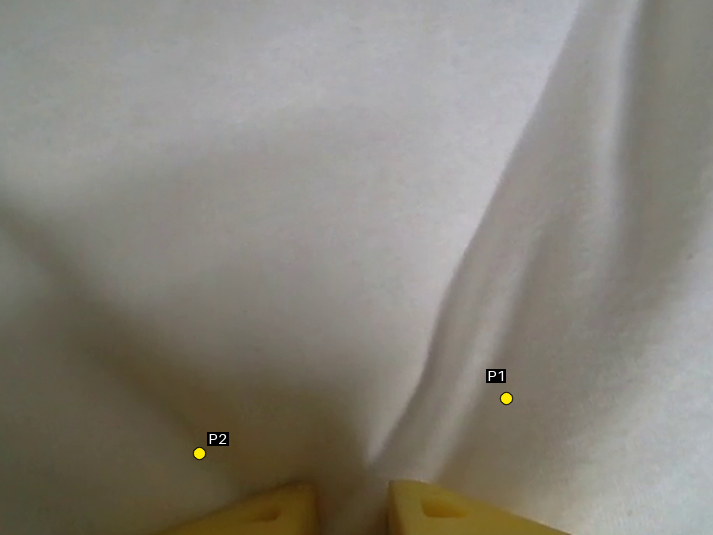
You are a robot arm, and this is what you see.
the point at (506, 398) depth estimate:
0.10m
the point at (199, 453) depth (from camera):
0.08m
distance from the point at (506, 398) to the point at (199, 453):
0.05m
